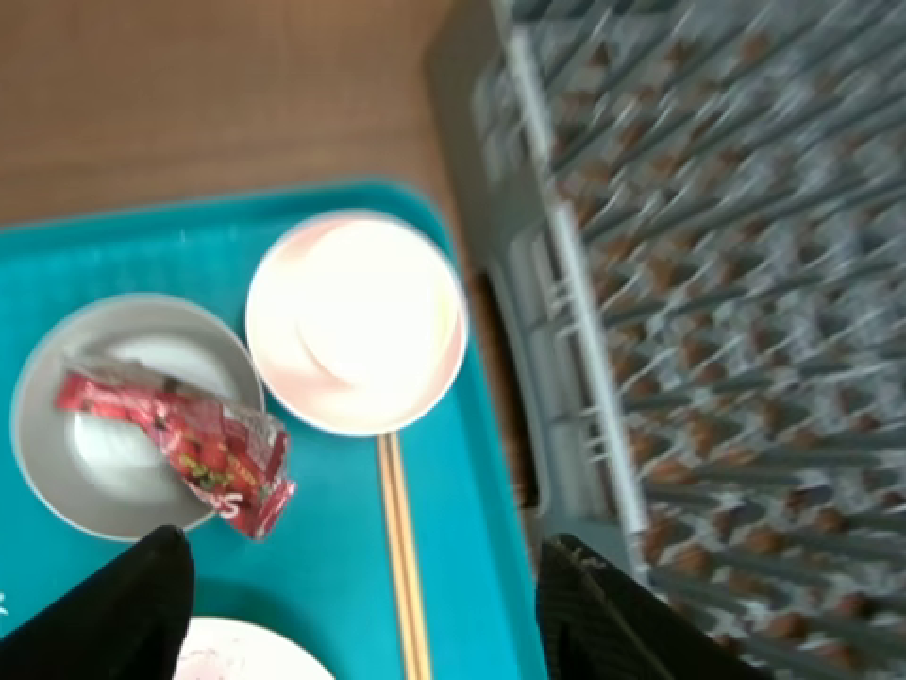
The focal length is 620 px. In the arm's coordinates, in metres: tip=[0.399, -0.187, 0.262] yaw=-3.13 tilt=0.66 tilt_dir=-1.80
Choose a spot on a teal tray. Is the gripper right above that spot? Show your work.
Teal tray: at (301, 584)
Spot straight below the gripper: (285, 489)
Gap right in the picture ≈ 0.014 m
Gap up in the picture ≈ -0.055 m
Picture right, in the arm's axes = (cos(yaw), sin(yaw)) = (cos(-3.13), sin(-3.13)) = (-1.000, -0.012)
Picture up, in the arm's axes = (-sin(yaw), cos(yaw)) = (0.012, -1.000)
Move = gap right × picture right + gap up × picture up = 0.014 × (-1.000, -0.012) + (-0.055) × (0.012, -1.000) = (-0.015, 0.055) m
Goal = tip + move = (0.399, -0.187) + (-0.015, 0.055) = (0.384, -0.132) m
Distance to move = √((-0.015)² + 0.055²) = 0.057 m
Lined up (within 0.02 m)? 0.057 ≥ 0.02, so no
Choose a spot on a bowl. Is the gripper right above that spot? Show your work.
Bowl: at (104, 480)
Spot straight below the gripper: (285, 489)
Gap right in the picture ≈ -0.095 m
Gap up in the picture ≈ 0.001 m
Picture right, in the arm's axes = (cos(yaw), sin(yaw)) = (cos(-3.13), sin(-3.13)) = (-1.000, -0.012)
Picture up, in the arm's axes = (-sin(yaw), cos(yaw)) = (0.012, -1.000)
Move = gap right × picture right + gap up × picture up = -0.095 × (-1.000, -0.012) + 0.001 × (0.012, -1.000) = (0.095, 0.000) m
Goal = tip + move = (0.399, -0.187) + (0.095, 0.000) = (0.494, -0.187) m
Distance to move = √(0.095² + 0.000²) = 0.095 m
Lined up (within 0.02 m)? 0.095 ≥ 0.02, so no
